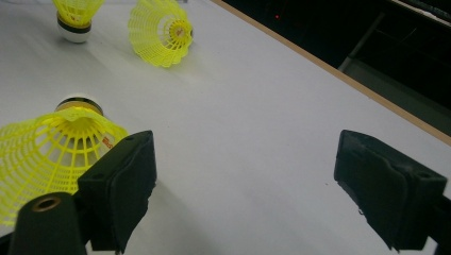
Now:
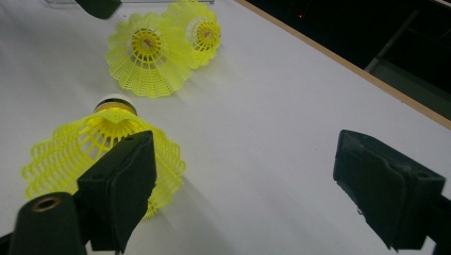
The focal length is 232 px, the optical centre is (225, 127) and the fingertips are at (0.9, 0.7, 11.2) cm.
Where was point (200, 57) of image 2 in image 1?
[172, 56]
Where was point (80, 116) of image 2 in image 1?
[35, 115]
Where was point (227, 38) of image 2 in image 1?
[201, 37]
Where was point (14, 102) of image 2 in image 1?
out of view
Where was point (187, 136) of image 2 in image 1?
[158, 135]
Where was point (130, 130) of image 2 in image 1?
[95, 130]
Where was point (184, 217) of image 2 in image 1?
[158, 218]
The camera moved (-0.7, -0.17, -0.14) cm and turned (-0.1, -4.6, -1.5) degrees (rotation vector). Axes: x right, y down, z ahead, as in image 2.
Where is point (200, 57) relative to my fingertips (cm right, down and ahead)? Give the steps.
Same point in image 1: (172, 56)
Lens distortion: small
Without the rotation = (172, 56) rotated by (0.1, 4.6, 1.5) degrees = (193, 55)
Shift in x = 193 - 200 = -7 px, too small to triangulate
Depth ≈ 24.7 cm
Right of the camera = (x - centre x) × depth / focal length = (200 - 225) × 24.7 / 232 = -2.7 cm
Down from the camera = (y - centre y) × depth / focal length = (57 - 127) × 24.7 / 232 = -7.5 cm
From the fingertips = (right, down, depth) - fingertips = (-2.7, -7.5, 24.7) - (0.9, 0.7, 11.2) = (-3.6, -8.2, 13.5) cm
Between the fingers? no
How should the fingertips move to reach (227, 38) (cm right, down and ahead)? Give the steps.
Same point in image 1: (201, 37)
Lens distortion: small
Without the rotation = (201, 37) rotated by (0.1, 4.6, 1.5) degrees = (222, 37)
Shift in x = 222 - 227 = -5 px, too small to triangulate
Depth ≈ 31.9 cm
Right of the camera = (x - centre x) × depth / focal length = (227 - 225) × 31.9 / 232 = 0.3 cm
Down from the camera = (y - centre y) × depth / focal length = (38 - 127) × 31.9 / 232 = -12.2 cm
From the fingertips = (right, down, depth) - fingertips = (0.3, -12.2, 31.9) - (0.9, 0.7, 11.2) = (-0.6, -12.9, 20.7) cm
Between the fingers? no
